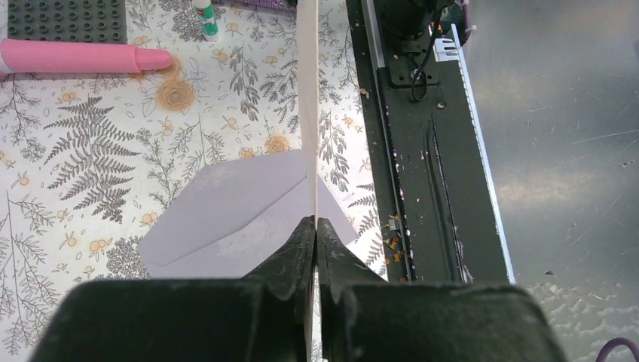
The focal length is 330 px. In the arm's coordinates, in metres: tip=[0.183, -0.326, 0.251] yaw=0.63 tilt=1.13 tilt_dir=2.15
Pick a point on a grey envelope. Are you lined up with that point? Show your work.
Grey envelope: at (233, 215)
Going straight down, the gripper lands at: (296, 252)
Offset right in the picture ≈ -0.073 m
Offset up in the picture ≈ 0.041 m
Picture right, in the arm's axes = (cos(yaw), sin(yaw)) = (cos(0.63), sin(0.63)) = (0.808, 0.589)
Picture up, in the arm's axes = (-sin(yaw), cos(yaw)) = (-0.589, 0.808)
Move = offset right × picture right + offset up × picture up = -0.073 × (0.808, 0.589) + 0.041 × (-0.589, 0.808) = (-0.083, -0.010) m
Target = tip + move = (0.183, -0.326) + (-0.083, -0.010) = (0.100, -0.336) m
Length of the move = √((-0.083)² + (-0.010)²) = 0.084 m
Lined up (within 0.02 m)? 0.084 ≥ 0.02, so no
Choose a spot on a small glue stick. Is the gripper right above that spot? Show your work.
Small glue stick: at (209, 18)
Going straight down, the gripper lands at: (296, 252)
Offset right in the picture ≈ -0.113 m
Offset up in the picture ≈ 0.269 m
Picture right, in the arm's axes = (cos(yaw), sin(yaw)) = (cos(0.63), sin(0.63)) = (0.808, 0.589)
Picture up, in the arm's axes = (-sin(yaw), cos(yaw)) = (-0.589, 0.808)
Move = offset right × picture right + offset up × picture up = -0.113 × (0.808, 0.589) + 0.269 × (-0.589, 0.808) = (-0.250, 0.151) m
Target = tip + move = (0.183, -0.326) + (-0.250, 0.151) = (-0.067, -0.175) m
Length of the move = √((-0.250)² + 0.151²) = 0.292 m
Lined up (within 0.02 m)? 0.292 ≥ 0.02, so no
